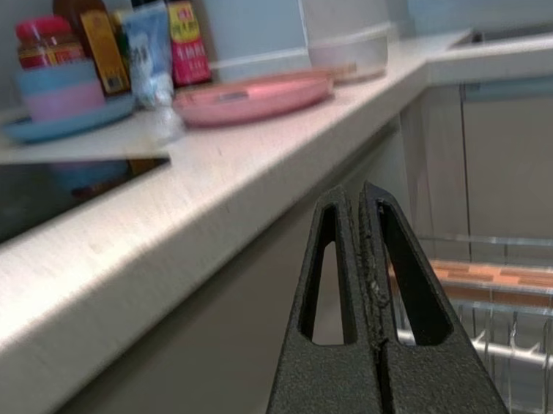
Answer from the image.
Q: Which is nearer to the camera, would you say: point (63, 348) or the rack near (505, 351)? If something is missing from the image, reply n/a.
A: Point (63, 348).
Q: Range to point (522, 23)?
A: 42.6 inches.
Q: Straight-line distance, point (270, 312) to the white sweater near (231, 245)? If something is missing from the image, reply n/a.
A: n/a
